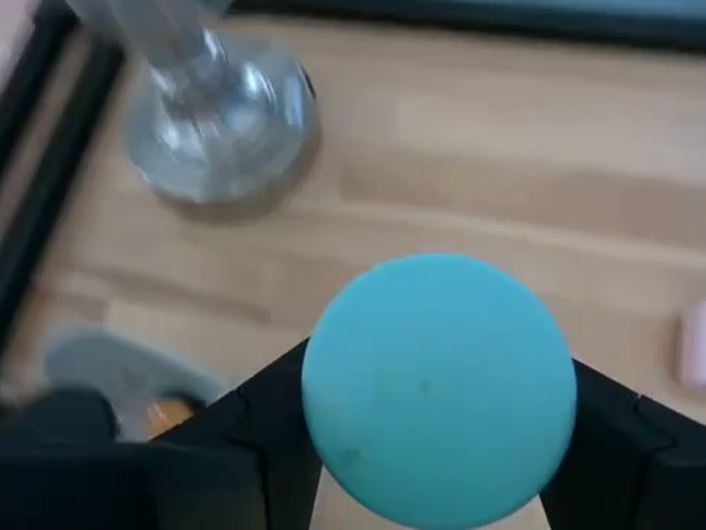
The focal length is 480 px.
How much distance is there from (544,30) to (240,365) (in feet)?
1.033

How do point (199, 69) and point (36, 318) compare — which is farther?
point (36, 318)

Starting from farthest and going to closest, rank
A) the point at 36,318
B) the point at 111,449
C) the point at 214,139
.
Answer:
the point at 36,318, the point at 214,139, the point at 111,449

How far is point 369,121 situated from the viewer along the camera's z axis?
1.121 ft

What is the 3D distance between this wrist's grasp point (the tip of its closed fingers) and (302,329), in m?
0.197

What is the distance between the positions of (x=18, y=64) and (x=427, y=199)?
0.337 m

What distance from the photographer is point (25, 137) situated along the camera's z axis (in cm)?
37.1

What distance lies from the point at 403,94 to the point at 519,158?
9.6 centimetres

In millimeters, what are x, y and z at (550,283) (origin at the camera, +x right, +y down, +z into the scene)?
(123, 11, 289)

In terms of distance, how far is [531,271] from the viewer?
293 mm

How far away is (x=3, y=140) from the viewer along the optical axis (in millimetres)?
362

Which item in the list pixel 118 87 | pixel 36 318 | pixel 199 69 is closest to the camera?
pixel 199 69

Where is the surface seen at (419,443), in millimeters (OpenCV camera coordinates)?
(10, 27, 71)

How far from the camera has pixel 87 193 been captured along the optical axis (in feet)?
1.153

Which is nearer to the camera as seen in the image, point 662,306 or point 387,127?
point 662,306

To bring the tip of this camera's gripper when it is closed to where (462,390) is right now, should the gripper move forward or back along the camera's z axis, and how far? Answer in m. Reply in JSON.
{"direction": "back", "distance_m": 0.037}

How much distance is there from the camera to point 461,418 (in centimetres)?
7.1

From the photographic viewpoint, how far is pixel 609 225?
29.6 cm

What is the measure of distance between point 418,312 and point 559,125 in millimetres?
298

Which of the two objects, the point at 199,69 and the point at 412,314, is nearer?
the point at 412,314

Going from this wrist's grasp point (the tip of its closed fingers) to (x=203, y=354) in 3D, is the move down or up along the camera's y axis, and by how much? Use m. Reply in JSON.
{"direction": "down", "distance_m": 0.036}

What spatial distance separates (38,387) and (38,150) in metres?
0.175

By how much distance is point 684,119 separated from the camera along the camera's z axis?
0.313m

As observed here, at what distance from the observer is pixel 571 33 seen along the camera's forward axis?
0.336 meters

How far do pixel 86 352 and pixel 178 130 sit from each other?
0.464 ft

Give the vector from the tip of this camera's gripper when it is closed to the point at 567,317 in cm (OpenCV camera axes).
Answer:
(11.4, 1.1, 17.2)

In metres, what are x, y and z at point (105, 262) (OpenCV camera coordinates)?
(-0.169, -0.001, 0.331)
